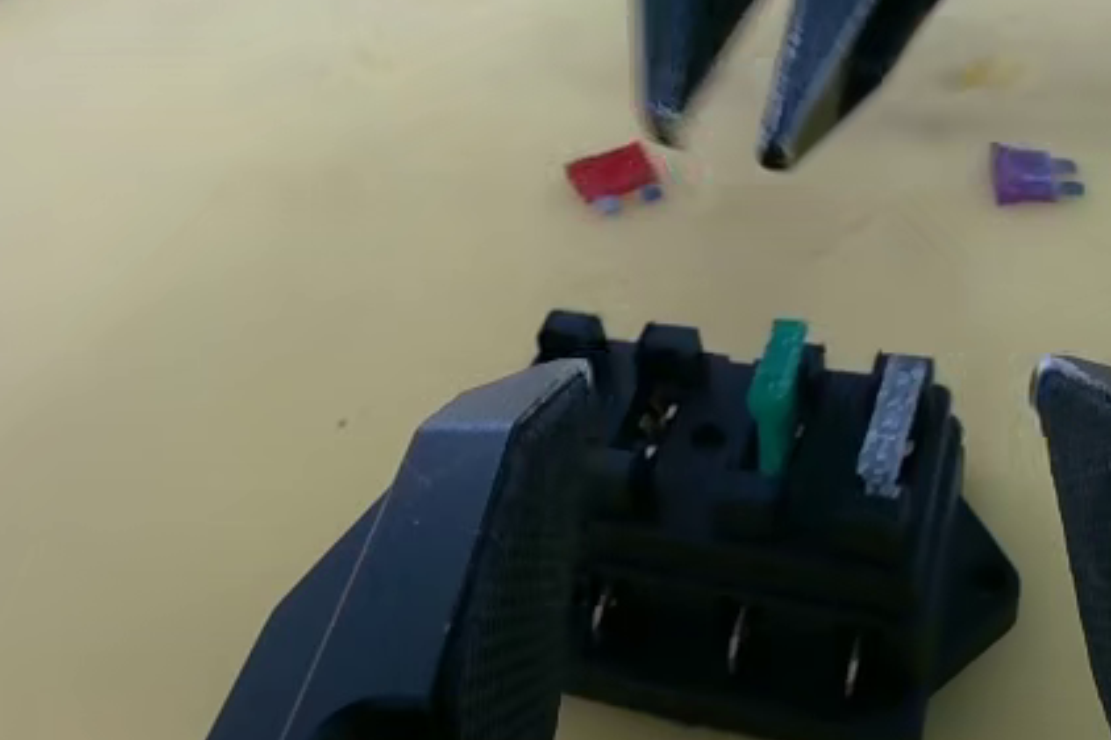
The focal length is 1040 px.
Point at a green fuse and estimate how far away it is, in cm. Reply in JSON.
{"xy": [780, 398], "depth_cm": 12.9}
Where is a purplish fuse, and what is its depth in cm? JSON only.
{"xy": [1028, 172], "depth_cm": 22.8}
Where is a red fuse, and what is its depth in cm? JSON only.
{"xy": [614, 172], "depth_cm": 23.8}
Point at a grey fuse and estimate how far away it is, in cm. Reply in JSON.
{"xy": [896, 427], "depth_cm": 12.9}
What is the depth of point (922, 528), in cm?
12.8
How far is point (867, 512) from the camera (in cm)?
12.4
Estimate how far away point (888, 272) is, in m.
0.209
